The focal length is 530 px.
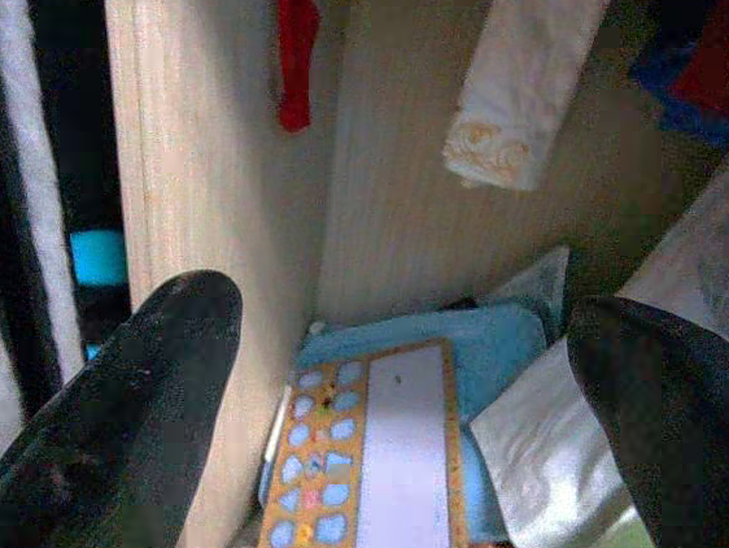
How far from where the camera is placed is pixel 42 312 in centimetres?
17.6

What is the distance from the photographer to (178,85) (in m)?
0.27

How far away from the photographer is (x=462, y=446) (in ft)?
1.68

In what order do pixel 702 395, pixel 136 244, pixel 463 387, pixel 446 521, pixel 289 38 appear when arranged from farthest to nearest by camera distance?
pixel 463 387 > pixel 446 521 > pixel 289 38 > pixel 136 244 > pixel 702 395

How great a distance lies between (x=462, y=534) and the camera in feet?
1.45

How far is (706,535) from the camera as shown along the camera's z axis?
0.06 m

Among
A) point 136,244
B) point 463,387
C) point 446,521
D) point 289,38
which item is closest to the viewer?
point 136,244

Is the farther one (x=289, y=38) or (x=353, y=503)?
(x=353, y=503)

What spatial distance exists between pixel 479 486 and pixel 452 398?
0.09m

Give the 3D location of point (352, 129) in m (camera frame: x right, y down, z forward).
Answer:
(-0.014, -0.161, 0.591)

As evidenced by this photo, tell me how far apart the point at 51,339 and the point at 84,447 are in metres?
0.14

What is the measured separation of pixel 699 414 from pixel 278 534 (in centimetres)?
50.5

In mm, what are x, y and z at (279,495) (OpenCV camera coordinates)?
(-84, 221, 526)

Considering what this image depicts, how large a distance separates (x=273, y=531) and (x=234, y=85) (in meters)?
0.40

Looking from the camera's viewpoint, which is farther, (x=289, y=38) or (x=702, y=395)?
(x=289, y=38)

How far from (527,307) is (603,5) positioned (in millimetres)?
331

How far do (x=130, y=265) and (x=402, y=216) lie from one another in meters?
0.37

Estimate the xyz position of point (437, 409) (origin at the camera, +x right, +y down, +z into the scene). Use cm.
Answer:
(7.5, 13.8, 53.6)

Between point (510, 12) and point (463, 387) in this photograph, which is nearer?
point (510, 12)

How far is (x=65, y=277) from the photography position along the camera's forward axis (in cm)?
17.6

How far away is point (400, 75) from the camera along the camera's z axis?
55.5 centimetres

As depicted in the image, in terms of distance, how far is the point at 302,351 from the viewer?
65.1cm

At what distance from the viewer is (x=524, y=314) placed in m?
0.55
